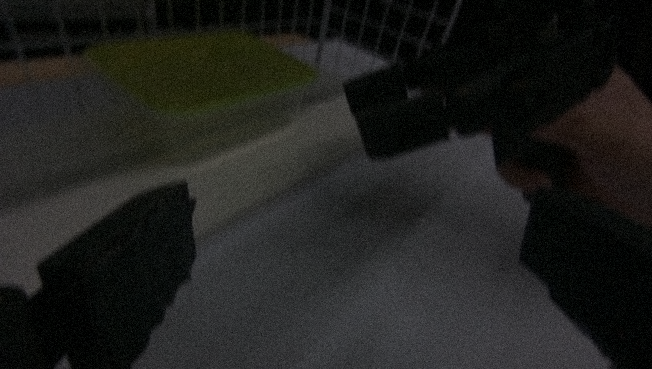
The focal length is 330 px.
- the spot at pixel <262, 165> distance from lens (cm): 26
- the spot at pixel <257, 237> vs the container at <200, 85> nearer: spot at pixel <257, 237>
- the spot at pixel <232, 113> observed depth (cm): 23
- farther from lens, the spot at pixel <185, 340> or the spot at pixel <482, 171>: spot at pixel <482, 171>
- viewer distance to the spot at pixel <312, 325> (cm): 18
